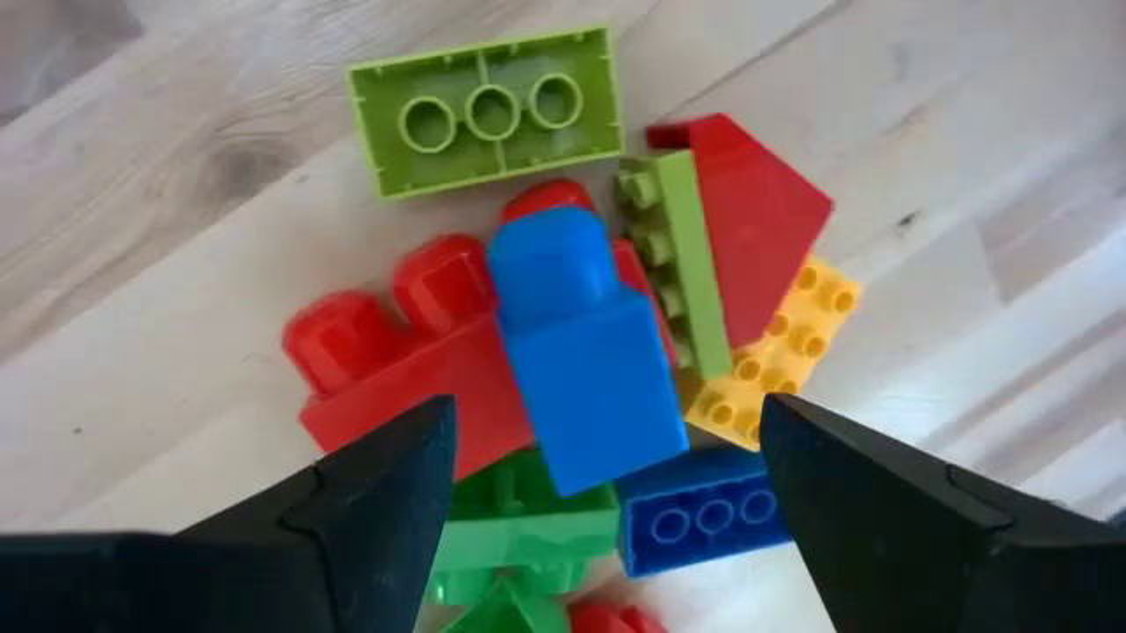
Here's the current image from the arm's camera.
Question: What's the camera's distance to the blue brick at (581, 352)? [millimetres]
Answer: 121 millimetres

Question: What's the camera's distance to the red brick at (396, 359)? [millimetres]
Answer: 147 millimetres

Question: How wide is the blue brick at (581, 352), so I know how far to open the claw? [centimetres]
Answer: 3 centimetres

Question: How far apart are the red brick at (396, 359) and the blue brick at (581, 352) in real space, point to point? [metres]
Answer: 0.05 metres

